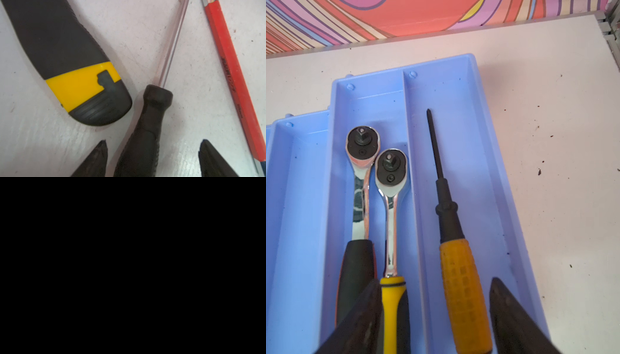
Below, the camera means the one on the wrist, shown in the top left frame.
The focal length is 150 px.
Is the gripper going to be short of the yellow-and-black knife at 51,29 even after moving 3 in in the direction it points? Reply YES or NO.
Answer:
NO
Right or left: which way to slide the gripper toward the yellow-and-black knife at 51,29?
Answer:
Left, as far as I can tell.
